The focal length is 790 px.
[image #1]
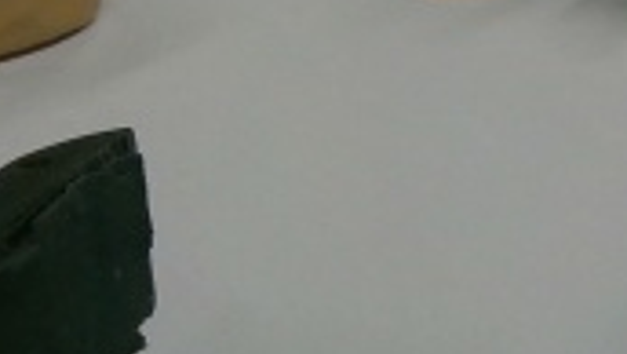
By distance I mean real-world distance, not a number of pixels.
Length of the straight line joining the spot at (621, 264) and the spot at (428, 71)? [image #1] 11.2cm
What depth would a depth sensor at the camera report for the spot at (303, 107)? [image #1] 27.5cm
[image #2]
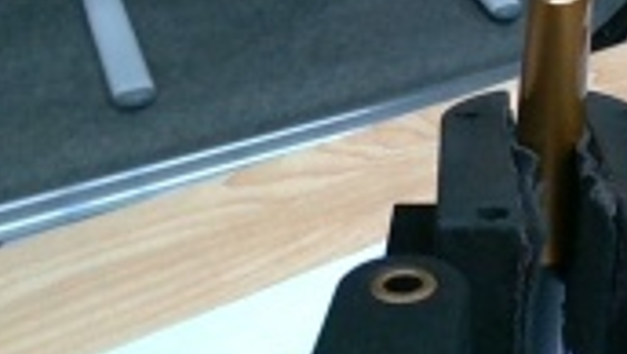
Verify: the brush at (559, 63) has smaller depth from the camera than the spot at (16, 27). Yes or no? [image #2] yes
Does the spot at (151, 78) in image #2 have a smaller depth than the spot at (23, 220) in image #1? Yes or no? no
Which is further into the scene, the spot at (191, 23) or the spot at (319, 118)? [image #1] the spot at (191, 23)
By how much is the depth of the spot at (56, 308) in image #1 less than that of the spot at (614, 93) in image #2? 41.7cm
